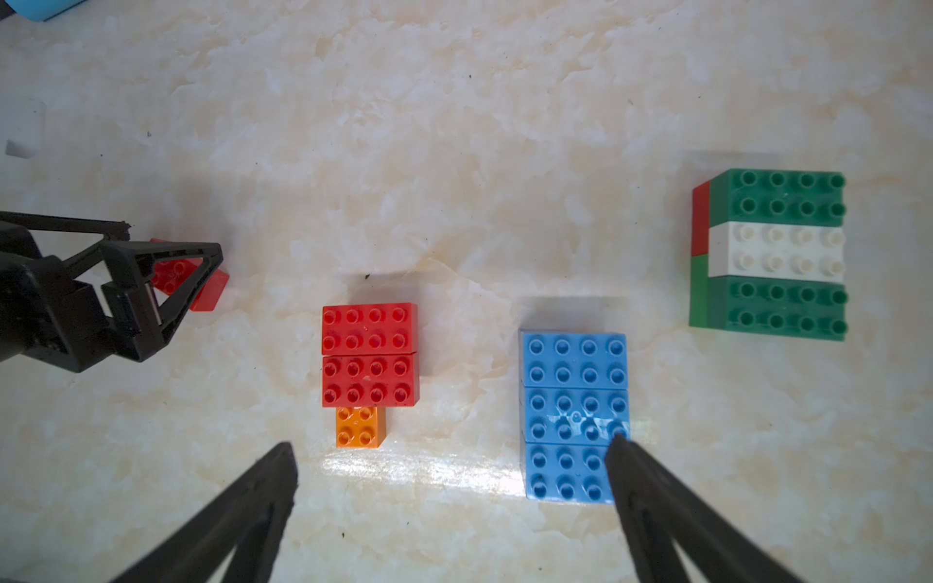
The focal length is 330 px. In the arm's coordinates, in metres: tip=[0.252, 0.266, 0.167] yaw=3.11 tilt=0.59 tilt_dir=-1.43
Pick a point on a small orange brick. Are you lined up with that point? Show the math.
Small orange brick: pixel (360, 428)
Spot straight below the gripper: (482, 378)
Offset right in the picture ≈ -0.087 m
Offset up in the picture ≈ -0.032 m
Picture right, in the arm's axes = (cos(yaw), sin(yaw)) = (cos(3.11), sin(3.11)) = (-1.000, 0.032)
Picture up, in the arm's axes = (-sin(yaw), cos(yaw)) = (-0.032, -1.000)
Move = offset right * picture right + offset up * picture up = -0.087 * (-1.000, 0.032) + (-0.032) * (-0.032, -1.000) = (0.088, 0.029) m
Target = tip + move = (0.252, 0.266) + (0.088, 0.029) = (0.340, 0.295) m
Length of the move = sqrt(0.088^2 + 0.029^2) = 0.093 m
Lined up (within 0.02 m)? 0.093 >= 0.02, so no
